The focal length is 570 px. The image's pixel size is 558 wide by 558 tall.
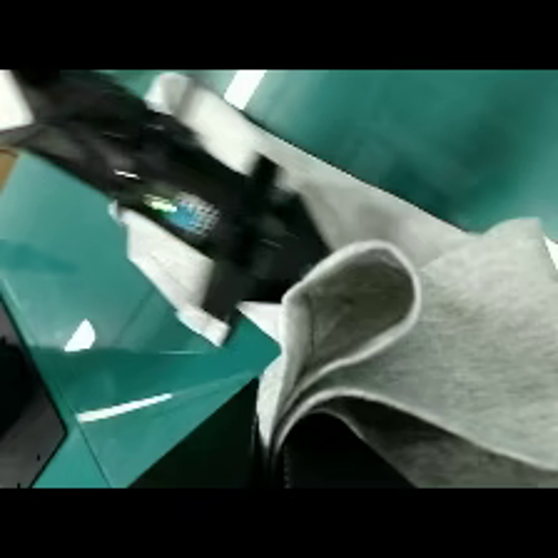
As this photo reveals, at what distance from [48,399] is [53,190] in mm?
256

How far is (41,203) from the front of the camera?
0.723 m

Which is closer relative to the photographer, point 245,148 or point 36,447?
point 245,148

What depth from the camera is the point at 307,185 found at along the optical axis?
1.425ft

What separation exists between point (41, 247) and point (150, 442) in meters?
0.308

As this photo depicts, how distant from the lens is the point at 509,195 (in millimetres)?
358

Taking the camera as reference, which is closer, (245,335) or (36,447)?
(245,335)

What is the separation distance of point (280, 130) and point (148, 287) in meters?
0.203

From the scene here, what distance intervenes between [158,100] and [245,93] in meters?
0.091

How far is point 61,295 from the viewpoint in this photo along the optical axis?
677mm

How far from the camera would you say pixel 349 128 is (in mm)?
438

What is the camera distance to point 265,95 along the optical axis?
49.7 cm

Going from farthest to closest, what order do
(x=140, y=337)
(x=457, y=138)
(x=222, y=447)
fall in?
1. (x=140, y=337)
2. (x=457, y=138)
3. (x=222, y=447)

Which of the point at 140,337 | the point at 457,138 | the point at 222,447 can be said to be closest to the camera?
the point at 222,447

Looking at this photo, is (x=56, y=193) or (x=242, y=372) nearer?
(x=242, y=372)

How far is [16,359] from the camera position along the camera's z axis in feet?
2.351

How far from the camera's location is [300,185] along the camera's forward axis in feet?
1.433

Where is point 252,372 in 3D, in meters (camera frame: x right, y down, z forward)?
(0.009, 0.052, 0.478)

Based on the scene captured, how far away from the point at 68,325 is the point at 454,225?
44.9 centimetres

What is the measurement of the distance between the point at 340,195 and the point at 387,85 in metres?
0.089

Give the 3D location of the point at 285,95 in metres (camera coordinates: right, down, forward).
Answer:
(0.036, -0.181, 0.483)

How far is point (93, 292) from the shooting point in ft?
2.083

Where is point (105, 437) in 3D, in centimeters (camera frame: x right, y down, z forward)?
(-14.2, 13.3, 59.6)
